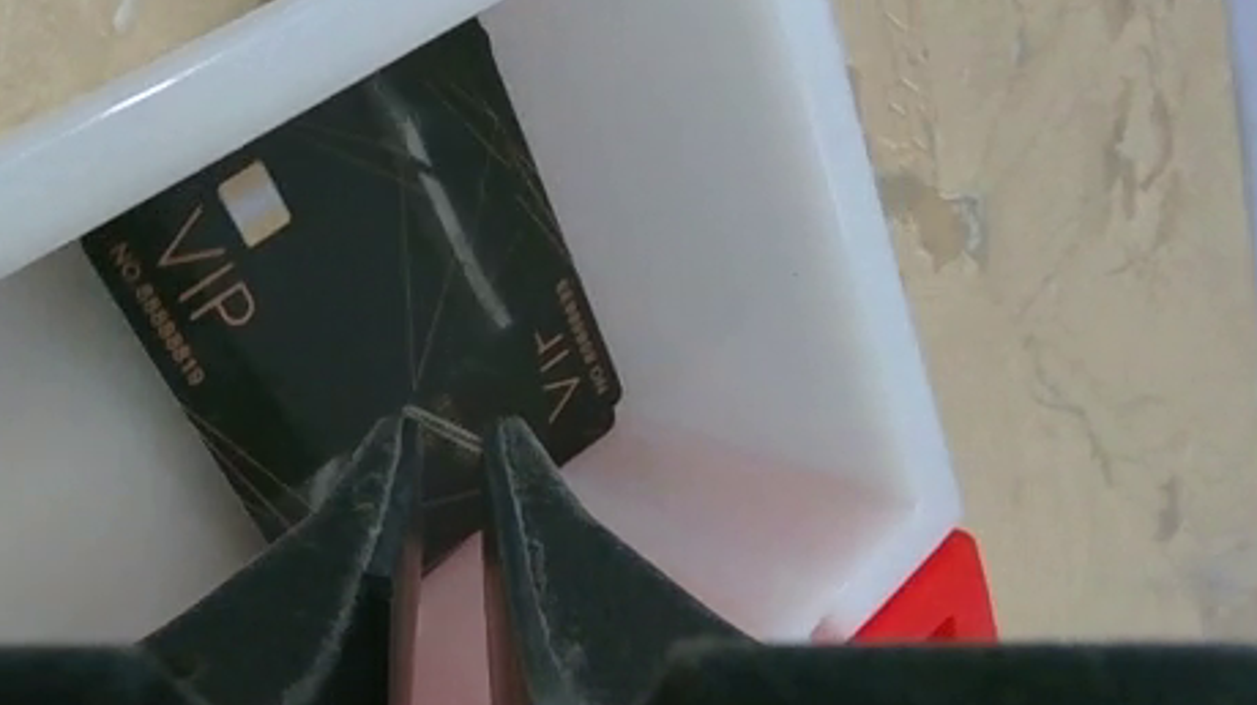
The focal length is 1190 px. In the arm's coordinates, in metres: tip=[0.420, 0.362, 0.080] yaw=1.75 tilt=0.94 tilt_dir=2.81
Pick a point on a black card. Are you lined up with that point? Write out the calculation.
Black card: at (340, 277)
Spot straight below the gripper: (281, 383)
Gap right in the image: about 0.010 m
Gap up in the image: about 0.016 m
Image right, in the arm's axes = (cos(yaw), sin(yaw)) = (cos(1.75), sin(1.75)) = (-0.178, 0.984)
Image up, in the arm's axes = (-sin(yaw), cos(yaw)) = (-0.984, -0.178)
Move = gap right * image right + gap up * image up = 0.010 * (-0.178, 0.984) + 0.016 * (-0.984, -0.178) = (-0.018, 0.007) m
Goal = tip + move = (0.420, 0.362) + (-0.018, 0.007) = (0.402, 0.369) m
Length of the move = sqrt((-0.018)^2 + 0.007^2) = 0.019 m
Lined up (within 0.02 m)? 0.019 < 0.02, so yes
